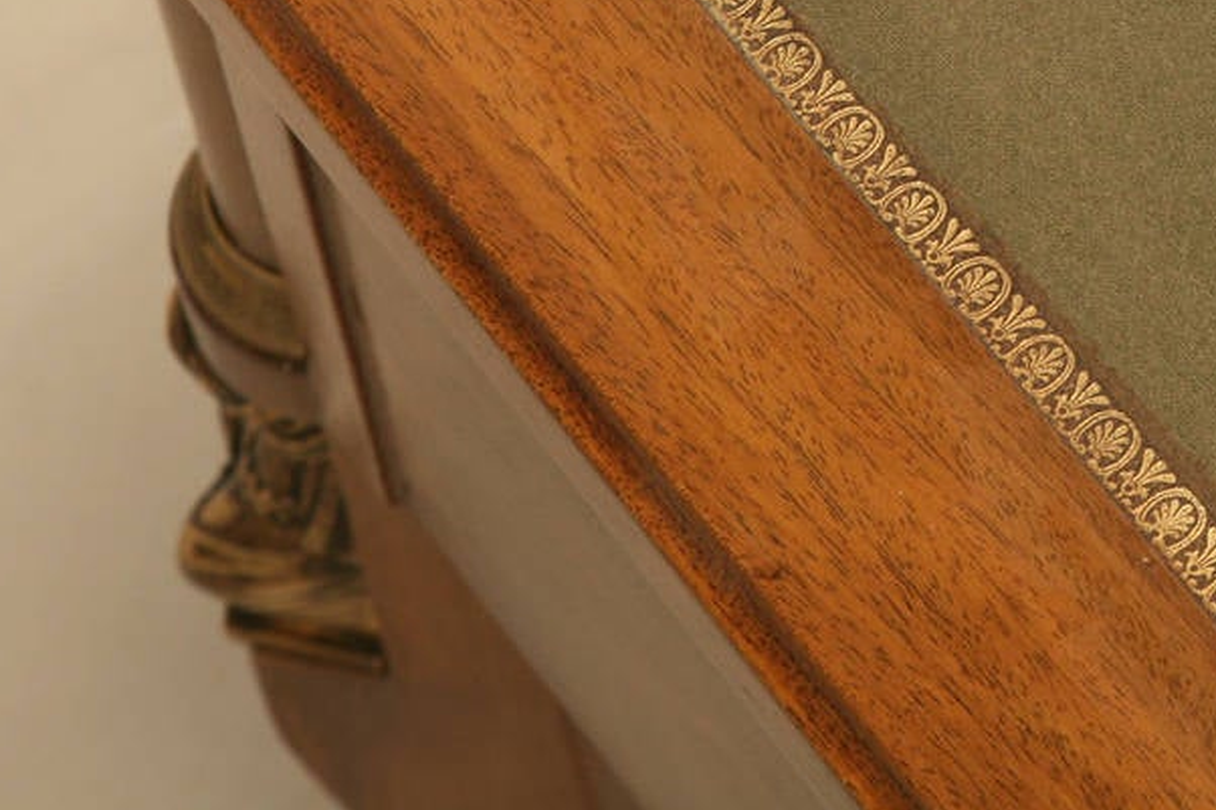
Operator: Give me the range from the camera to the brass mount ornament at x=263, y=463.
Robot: About 111.8 cm.
